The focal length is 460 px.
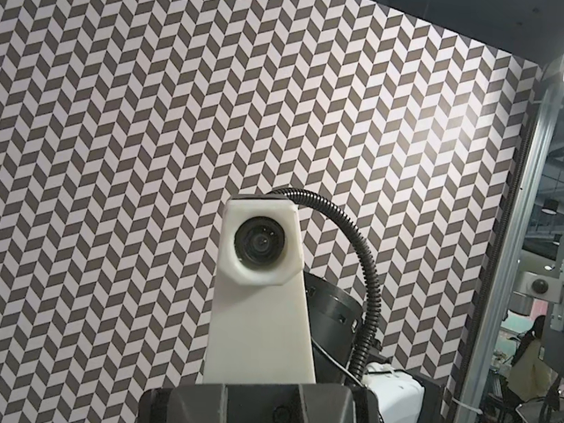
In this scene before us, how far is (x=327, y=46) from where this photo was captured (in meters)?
0.77

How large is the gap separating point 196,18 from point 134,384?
0.57m

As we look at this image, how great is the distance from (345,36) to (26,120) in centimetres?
54.3

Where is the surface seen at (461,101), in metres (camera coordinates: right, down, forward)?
(0.303, -0.174, 0.786)

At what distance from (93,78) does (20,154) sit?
0.17 meters

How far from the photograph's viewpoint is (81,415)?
0.73 m

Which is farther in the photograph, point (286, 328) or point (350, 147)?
point (350, 147)

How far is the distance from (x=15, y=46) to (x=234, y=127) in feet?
1.24

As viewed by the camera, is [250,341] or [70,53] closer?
[250,341]

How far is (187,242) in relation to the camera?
75.2 cm

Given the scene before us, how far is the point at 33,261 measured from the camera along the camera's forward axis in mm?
732

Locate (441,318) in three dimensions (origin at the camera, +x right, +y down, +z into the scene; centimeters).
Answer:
(26.0, 16.4, 76.6)

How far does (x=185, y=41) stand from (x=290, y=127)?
218mm

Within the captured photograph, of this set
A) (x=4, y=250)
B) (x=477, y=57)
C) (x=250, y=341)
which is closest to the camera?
(x=250, y=341)

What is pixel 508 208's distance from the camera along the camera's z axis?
0.77m

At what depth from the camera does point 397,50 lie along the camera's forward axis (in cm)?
78.2

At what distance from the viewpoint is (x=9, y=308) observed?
2.388ft

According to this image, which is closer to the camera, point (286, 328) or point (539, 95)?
point (286, 328)

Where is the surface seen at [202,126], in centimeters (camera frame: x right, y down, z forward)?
(-12.7, -12.8, 75.7)

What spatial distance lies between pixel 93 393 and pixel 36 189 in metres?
0.32

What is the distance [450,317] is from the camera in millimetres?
766

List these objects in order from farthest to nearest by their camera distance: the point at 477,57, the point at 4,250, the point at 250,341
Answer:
the point at 477,57 → the point at 4,250 → the point at 250,341

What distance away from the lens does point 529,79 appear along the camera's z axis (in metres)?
0.80
